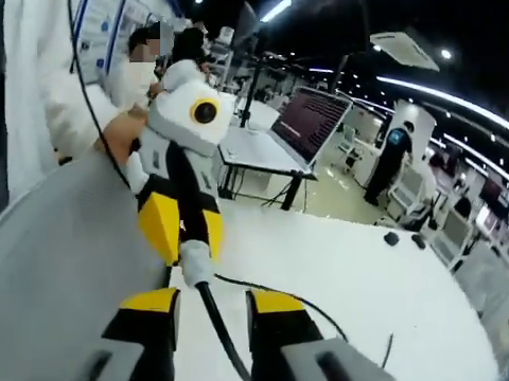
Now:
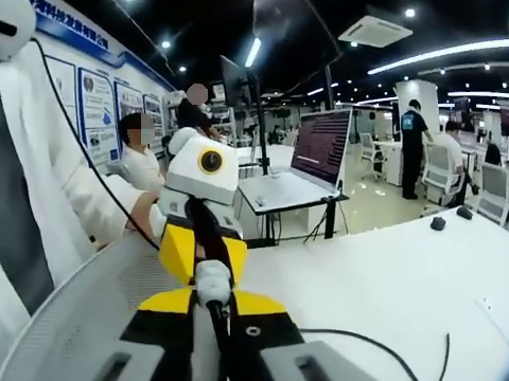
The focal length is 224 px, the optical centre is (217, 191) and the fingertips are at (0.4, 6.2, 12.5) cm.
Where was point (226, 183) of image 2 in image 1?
[212, 137]
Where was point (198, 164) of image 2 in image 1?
[191, 112]
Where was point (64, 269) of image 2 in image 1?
[22, 179]
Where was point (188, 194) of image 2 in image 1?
[170, 139]
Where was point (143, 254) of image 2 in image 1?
[106, 179]
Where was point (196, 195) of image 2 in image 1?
[178, 142]
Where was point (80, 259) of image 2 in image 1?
[40, 171]
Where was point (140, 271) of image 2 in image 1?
[98, 196]
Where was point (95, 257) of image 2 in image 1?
[56, 172]
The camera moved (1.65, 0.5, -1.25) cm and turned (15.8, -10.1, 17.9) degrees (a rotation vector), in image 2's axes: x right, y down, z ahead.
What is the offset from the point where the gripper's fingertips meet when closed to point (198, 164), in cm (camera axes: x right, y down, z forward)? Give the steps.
Match in image 1: (191, 112)
Lens distortion: too large to triangulate
Depth by eye ≈ 23.1 cm
Right of the camera = (x − centre x) × depth / focal length = (198 − 217) × 23.1 / 224 = -2.0 cm
Down from the camera = (y − centre y) × depth / focal length = (164 − 191) × 23.1 / 224 = -2.8 cm
Offset = (right, down, depth) − fingertips = (-2.0, -2.8, 23.1) − (0.4, 6.2, 12.5) = (-2.4, -9.0, 10.6) cm
Would the fingertips close on that exact spot? no
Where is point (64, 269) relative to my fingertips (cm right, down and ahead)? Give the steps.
Match in image 1: (22, 179)
Lens distortion: too large to triangulate
Depth by eye ≈ 19.6 cm
Right of the camera ≈ -17.1 cm
Down from the camera ≈ 8.7 cm
Offset = (right, down, depth) − fingertips = (-17.1, 8.7, 19.6) − (0.4, 6.2, 12.5) = (-17.5, 2.5, 7.1) cm
Would the fingertips close on that exact spot? no
